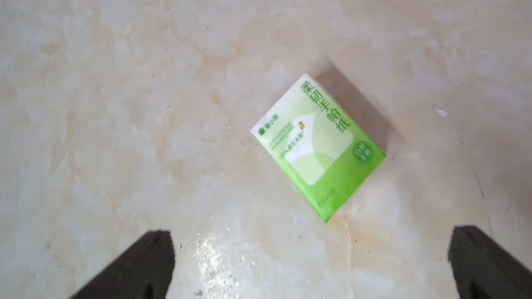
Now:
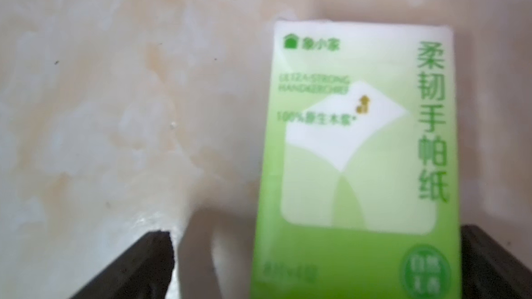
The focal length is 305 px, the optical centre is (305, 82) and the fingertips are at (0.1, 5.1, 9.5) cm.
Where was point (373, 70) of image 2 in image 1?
[295, 111]
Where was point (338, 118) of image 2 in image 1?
[298, 137]
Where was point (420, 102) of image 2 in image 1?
[316, 104]
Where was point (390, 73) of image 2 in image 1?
[300, 106]
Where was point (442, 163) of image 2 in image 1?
[339, 115]
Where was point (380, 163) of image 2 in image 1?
[321, 136]
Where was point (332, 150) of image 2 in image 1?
[305, 149]
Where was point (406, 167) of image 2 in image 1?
[329, 128]
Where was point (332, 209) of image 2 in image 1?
[321, 165]
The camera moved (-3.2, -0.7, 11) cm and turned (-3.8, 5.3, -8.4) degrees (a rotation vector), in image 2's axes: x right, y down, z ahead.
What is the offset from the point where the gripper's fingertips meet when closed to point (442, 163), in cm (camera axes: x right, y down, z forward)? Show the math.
In image 1: (339, 115)
Lens distortion: small
With the camera's turn undone = (339, 115) rotated by (3.8, -5.3, 8.4) degrees = (307, 97)
Parallax in x = 307 − 442 = -135 px
Pixels from centre = 307 − 305 = 2 px
Depth = (focal length × move right − pixels from centre × move ahead) / parallax = (305 × (-3.2) − 2 × 11) / (-135) = (-976 − 22) / (-135) = -998 / (-135) = 7.4 cm
Right of the camera ≈ 3.3 cm
Down from the camera ≈ 1.8 cm
From the fingertips = (right, down, depth) − fingertips = (3.3, 1.8, 7.4) − (0.1, 5.1, 9.5) = (3.2, -3.3, -2.1) cm
Between the fingers? no
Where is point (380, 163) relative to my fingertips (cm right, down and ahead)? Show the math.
In image 1: (321, 136)
Lens distortion: small
With the camera's turn undone = (321, 136) rotated by (3.8, -5.3, 8.4) degrees = (286, 115)
Parallax in x = 286 − 380 = -94 px
Pixels from centre = 286 − 305 = -19 px
Depth = (focal length × move right − pixels from centre × move ahead) / parallax = (305 × (-3.2) − (-19) × 11) / (-94) = (-976 − (-209)) / (-94) = -767 / (-94) = 8.2 cm
Right of the camera ≈ 2.0 cm
Down from the camera ≈ 2.0 cm
From the fingertips = (right, down, depth) − fingertips = (2.0, 2.0, 8.2) − (0.1, 5.1, 9.5) = (1.9, -3.1, -1.3) cm
Between the fingers? no
